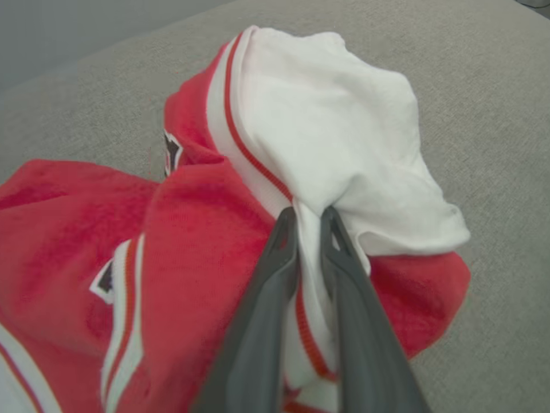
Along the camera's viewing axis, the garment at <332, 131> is 10.7 centimetres out.
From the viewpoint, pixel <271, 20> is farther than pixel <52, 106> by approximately 7.2 centimetres.
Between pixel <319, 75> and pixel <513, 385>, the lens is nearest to pixel <319, 75>.
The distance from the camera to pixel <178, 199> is 11.2 centimetres.
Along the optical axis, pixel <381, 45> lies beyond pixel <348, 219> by 16.0 centimetres.
